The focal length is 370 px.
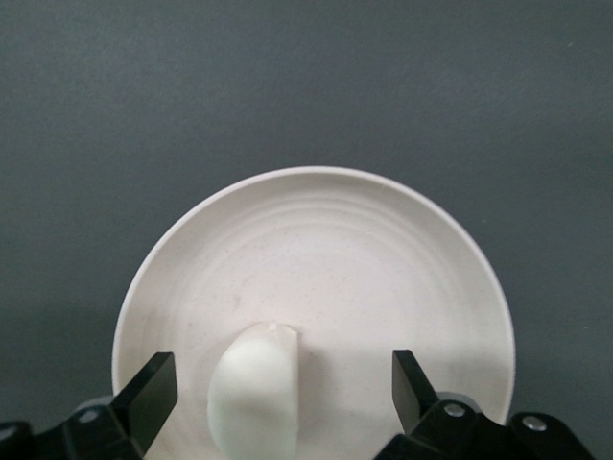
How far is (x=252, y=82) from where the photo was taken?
19.8 centimetres

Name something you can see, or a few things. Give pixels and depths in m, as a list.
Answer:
- plate [384,269]: 0.197 m
- bun [256,389]: 0.164 m

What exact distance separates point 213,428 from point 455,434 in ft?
0.39

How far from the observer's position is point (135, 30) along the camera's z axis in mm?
196

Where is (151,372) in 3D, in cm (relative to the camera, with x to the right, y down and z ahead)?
(-5.5, 5.1, 13.1)

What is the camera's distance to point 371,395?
0.20 metres

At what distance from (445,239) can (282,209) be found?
0.08m

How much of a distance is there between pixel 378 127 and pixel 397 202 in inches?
1.81

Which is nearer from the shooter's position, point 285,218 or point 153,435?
point 153,435

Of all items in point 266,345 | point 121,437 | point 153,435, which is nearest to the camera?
point 121,437

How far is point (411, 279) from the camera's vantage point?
19.6cm

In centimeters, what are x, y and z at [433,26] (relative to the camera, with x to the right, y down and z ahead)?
(6.8, -10.9, 19.9)

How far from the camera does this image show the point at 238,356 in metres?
0.17

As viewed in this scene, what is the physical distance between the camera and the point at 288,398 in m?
0.17

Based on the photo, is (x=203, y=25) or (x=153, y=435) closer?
(x=153, y=435)

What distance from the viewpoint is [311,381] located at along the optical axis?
0.20m

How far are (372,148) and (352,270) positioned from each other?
0.07 meters

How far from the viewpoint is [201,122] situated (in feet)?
0.65
